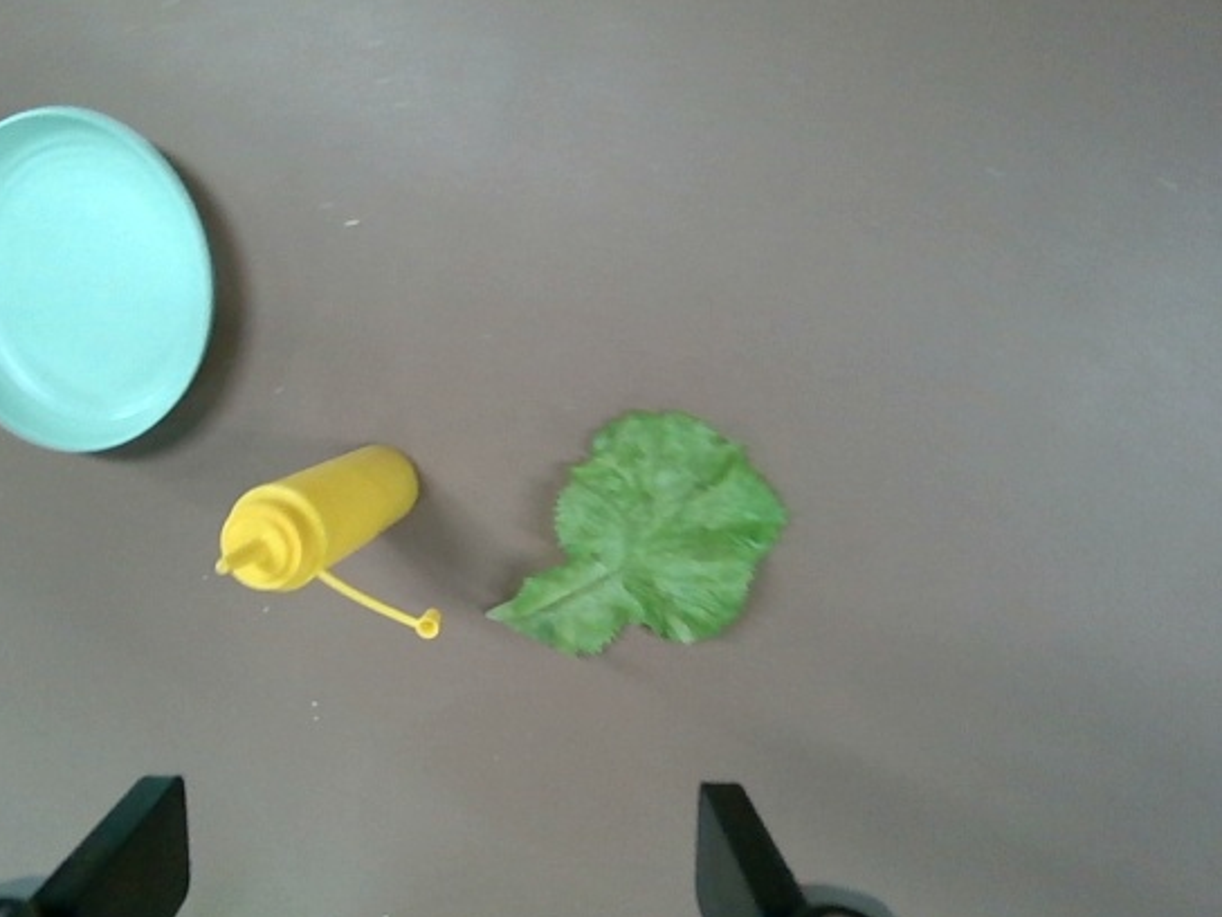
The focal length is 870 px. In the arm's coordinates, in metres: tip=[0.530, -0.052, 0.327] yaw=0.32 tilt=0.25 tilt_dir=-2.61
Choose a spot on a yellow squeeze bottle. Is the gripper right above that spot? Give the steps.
Yellow squeeze bottle: at (290, 527)
Where the gripper would land: (627, 498)
Gap right in the picture ≈ -0.127 m
Gap up in the picture ≈ 0.008 m (measured parallel to the ground, though from here the point appears below the landing spot)
Picture right, in the arm's axes = (cos(yaw), sin(yaw)) = (cos(0.32), sin(0.32)) = (0.949, 0.315)
Picture up, in the arm's axes = (-sin(yaw), cos(yaw)) = (-0.315, 0.949)
Move = gap right × picture right + gap up × picture up = -0.127 × (0.949, 0.315) + 0.008 × (-0.315, 0.949) = (-0.123, -0.032) m
New position = tip + move = (0.530, -0.052) + (-0.123, -0.032) = (0.407, -0.084) m
Length of the move = √((-0.123)² + (-0.032)²) = 0.127 m
Lined up (within 0.02 m)? 0.127 ≥ 0.02, so no
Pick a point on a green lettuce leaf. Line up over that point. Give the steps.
Green lettuce leaf: at (666, 520)
Where the gripper would land: (627, 498)
Gap right in the picture ≈ 0.021 m
Gap up in the picture ≈ -0.011 m
Picture right, in the arm's axes = (cos(yaw), sin(yaw)) = (cos(0.32), sin(0.32)) = (0.949, 0.315)
Picture up, in the arm's axes = (-sin(yaw), cos(yaw)) = (-0.315, 0.949)
Move = gap right × picture right + gap up × picture up = 0.021 × (0.949, 0.315) + (-0.011) × (-0.315, 0.949) = (0.023, -0.004) m
New position = tip + move = (0.530, -0.052) + (0.023, -0.004) = (0.553, -0.056) m
Length of the move = √(0.023² + (-0.004)²) = 0.023 m
Lined up before moving (within 0.02 m)? 0.023 ≥ 0.02, so no
